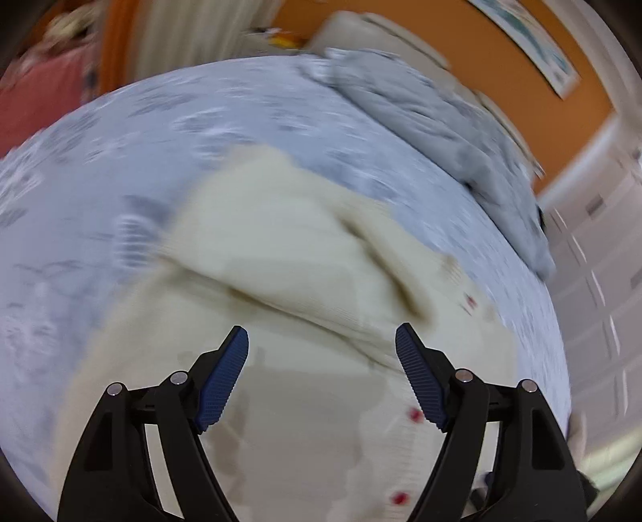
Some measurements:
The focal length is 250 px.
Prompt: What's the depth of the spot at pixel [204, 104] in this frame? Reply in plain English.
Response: The depth of the spot at pixel [204, 104] is 29.8 centimeters.

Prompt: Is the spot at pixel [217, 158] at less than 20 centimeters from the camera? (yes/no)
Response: No

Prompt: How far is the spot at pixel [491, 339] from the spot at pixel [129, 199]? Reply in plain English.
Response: The spot at pixel [491, 339] and the spot at pixel [129, 199] sit about 51.3 centimeters from each other.

